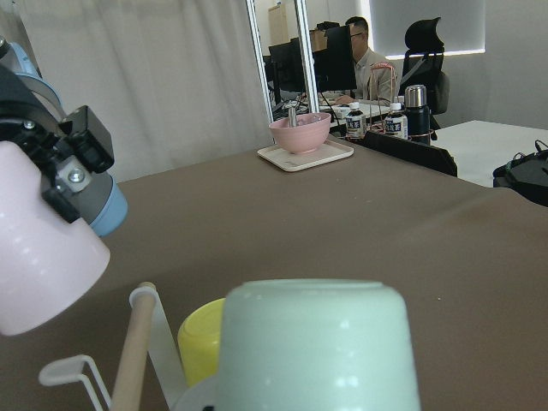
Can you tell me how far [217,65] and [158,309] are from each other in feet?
5.677

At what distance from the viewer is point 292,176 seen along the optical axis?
1.039m

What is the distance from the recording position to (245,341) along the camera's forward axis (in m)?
0.106

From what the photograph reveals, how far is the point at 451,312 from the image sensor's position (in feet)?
1.508

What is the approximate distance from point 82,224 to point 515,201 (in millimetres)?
694

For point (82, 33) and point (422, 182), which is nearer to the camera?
point (422, 182)

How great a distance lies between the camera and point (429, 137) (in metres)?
1.167

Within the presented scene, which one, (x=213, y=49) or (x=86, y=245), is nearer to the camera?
(x=86, y=245)

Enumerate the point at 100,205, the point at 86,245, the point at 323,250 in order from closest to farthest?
the point at 86,245
the point at 100,205
the point at 323,250

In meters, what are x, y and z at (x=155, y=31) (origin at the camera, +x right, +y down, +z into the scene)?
(-0.526, -0.761, 1.739)

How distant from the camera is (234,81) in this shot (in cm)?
188.5

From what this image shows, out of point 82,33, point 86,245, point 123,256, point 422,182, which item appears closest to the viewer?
point 86,245

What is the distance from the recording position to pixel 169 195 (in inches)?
42.73

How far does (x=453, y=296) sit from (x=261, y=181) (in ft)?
2.109

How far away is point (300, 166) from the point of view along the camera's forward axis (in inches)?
42.42

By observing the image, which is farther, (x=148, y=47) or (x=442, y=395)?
(x=148, y=47)

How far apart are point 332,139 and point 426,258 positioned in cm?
80.4

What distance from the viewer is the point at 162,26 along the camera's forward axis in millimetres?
1743

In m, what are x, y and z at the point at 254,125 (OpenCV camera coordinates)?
(-0.101, -0.392, 1.966)

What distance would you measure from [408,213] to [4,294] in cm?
64.6

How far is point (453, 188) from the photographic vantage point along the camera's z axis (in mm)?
780

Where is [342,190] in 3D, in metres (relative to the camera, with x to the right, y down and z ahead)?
(0.151, -0.031, 0.881)

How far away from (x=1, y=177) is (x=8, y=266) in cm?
4.3
